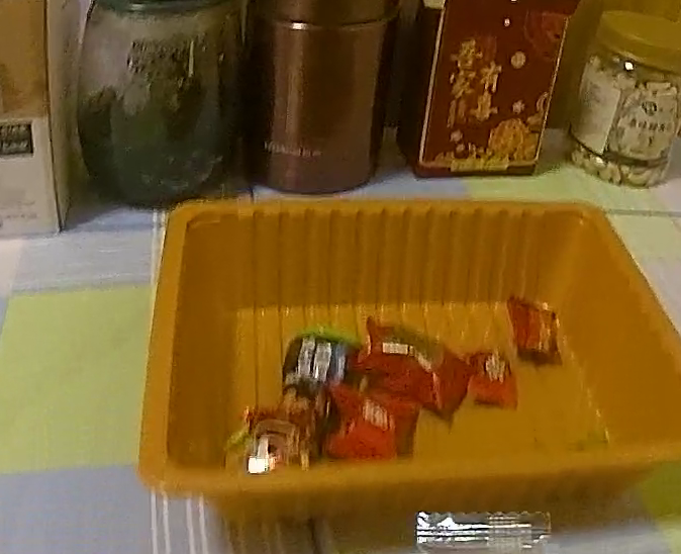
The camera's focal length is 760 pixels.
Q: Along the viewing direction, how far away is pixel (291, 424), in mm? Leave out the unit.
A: 354
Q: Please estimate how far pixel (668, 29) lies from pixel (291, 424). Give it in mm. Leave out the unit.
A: 486
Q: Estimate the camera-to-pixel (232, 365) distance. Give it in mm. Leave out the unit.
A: 428
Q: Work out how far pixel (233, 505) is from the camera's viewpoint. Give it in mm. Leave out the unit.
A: 326
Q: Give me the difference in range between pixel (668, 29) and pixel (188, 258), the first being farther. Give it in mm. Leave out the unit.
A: 176
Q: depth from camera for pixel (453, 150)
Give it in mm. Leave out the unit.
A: 594
